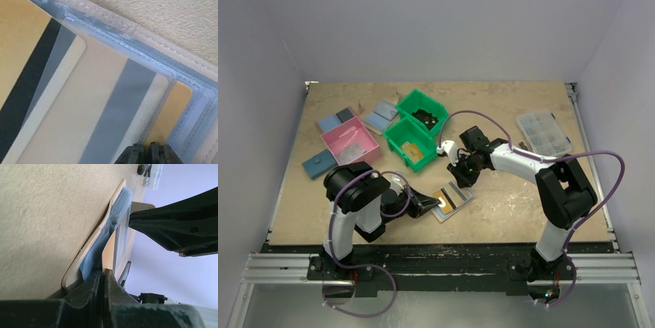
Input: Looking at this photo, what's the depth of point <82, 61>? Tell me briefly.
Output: 15.8cm.
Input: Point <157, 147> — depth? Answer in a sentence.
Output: The camera is 14.4cm from point <157, 147>.
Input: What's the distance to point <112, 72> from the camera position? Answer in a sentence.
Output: I'd estimate 15.8cm.
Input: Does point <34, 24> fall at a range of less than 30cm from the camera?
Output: yes
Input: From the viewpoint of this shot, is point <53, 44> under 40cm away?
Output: yes
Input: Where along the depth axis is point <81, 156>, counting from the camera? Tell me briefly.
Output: Depth: 17.2cm.
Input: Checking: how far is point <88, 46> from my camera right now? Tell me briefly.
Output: Depth: 15.7cm.
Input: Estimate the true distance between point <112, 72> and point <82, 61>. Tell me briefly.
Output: ~1.4cm
